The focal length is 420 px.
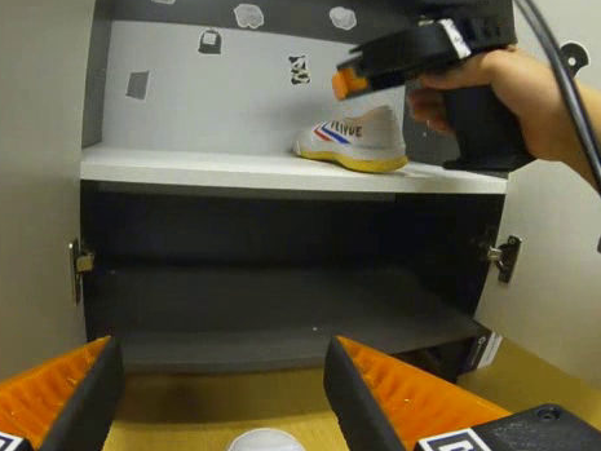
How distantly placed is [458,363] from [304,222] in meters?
0.328

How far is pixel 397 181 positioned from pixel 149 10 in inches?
16.82

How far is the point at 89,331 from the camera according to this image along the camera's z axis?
0.349m

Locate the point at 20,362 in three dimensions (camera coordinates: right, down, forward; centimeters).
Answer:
(-13.4, 8.5, 16.2)

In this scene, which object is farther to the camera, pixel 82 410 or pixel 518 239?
pixel 518 239

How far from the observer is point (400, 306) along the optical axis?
0.480 m

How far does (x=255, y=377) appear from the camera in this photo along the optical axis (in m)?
0.484

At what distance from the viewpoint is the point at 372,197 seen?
65.5 centimetres

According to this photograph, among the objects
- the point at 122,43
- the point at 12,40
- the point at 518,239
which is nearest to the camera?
the point at 12,40

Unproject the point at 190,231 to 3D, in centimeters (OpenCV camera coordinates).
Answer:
(-15.7, 1.3, 58.0)

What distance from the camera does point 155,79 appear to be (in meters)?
0.517

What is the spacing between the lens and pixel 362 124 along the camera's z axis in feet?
1.303

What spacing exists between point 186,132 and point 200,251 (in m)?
0.199

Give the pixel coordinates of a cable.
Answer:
(597, 163)

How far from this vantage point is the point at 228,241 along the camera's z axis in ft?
1.976

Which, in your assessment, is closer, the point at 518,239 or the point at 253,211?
the point at 518,239

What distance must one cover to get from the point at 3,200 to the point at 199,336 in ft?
0.901

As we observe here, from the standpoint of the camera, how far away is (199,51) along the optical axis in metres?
0.521
